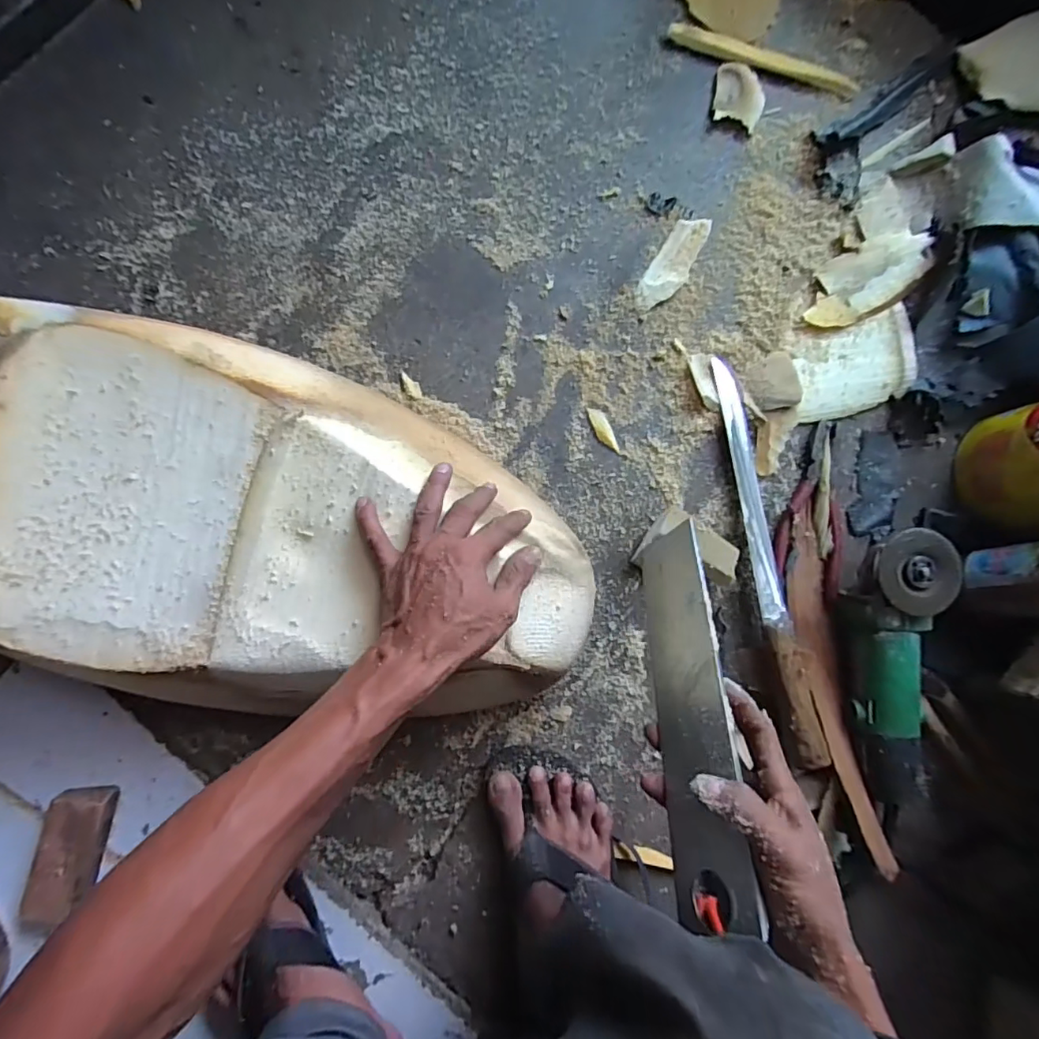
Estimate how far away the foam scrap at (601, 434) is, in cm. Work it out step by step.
Edges: (595, 408), (614, 452)
Physical span ≈ 5.4 cm
Span in pixels = √((614 − 595)² + (452 − 408)²) = 48 px
Focal length ≈ 520 px
Distance from the camera = focal length × physical span / span in pixels = 520 × 5.4 / 48 = 58.5 cm
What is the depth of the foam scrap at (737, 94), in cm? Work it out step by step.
Edges: (745, 65), (746, 133)
Physical span ≈ 8.2 cm
Span in pixels = √((746 − 745)² + (133 − 65)²) = 68 px
Distance from the camera = focal length × physical span / span in pixels = 520 × 8.2 / 68 = 62.7 cm
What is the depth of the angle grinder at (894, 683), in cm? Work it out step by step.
Edges: (932, 530), (878, 801)
Physical span ≈ 27.9 cm
Span in pixels = √((932 − 878)² + (801 − 530)²) = 276 px
Distance from the camera = focal length × physical span / span in pixels = 520 × 27.9 / 276 = 52.6 cm
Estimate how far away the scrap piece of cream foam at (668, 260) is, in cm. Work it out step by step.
Edges: (704, 218), (643, 312)
Physical span ≈ 12.7 cm
Span in pixels = √((704 − 643)² + (312 − 218)²) = 112 px
Distance from the camera = focal length × physical span / span in pixels = 520 × 12.7 / 112 = 59.0 cm
